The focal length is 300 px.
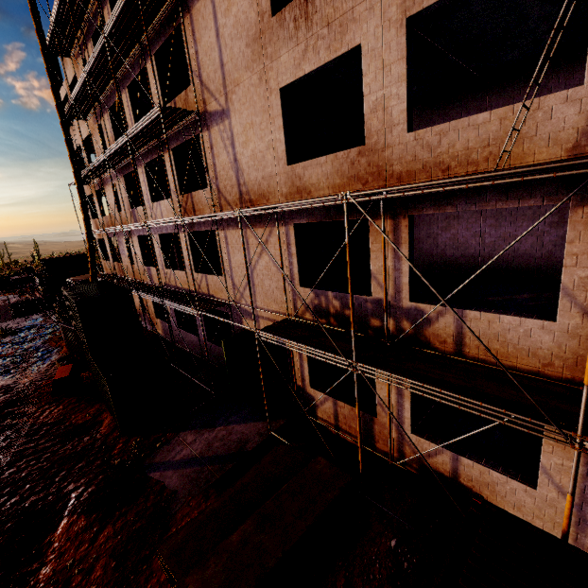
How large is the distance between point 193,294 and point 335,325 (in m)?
10.1

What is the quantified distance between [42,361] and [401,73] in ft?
87.5

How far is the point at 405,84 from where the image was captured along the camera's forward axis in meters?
6.58

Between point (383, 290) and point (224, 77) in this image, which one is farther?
point (224, 77)

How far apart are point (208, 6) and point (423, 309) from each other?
1239cm

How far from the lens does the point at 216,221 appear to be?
1306 centimetres

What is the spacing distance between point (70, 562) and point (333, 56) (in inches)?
574

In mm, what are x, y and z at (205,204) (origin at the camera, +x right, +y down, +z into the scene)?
(-4033, -4097, 13774)

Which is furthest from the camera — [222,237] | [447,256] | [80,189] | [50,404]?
[80,189]

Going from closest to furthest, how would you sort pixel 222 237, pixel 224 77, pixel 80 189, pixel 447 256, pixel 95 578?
pixel 95 578 → pixel 224 77 → pixel 222 237 → pixel 447 256 → pixel 80 189

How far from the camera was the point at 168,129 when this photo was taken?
13664 millimetres

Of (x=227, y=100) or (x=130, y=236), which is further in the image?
(x=130, y=236)

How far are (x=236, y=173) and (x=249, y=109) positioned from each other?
7.34ft

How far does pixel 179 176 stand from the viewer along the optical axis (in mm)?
15173

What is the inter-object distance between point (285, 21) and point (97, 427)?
16.5 metres

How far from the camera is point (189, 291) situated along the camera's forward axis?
55.2 feet

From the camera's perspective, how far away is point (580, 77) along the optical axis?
1001 cm

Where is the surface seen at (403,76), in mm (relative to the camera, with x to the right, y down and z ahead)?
(2390, -4779, 6562)

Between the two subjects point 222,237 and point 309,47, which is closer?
point 309,47

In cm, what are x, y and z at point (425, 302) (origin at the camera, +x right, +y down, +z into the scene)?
(333, 22, 764)

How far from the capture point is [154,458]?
11034mm

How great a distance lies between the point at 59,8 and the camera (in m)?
16.6

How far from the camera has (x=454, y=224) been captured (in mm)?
13919
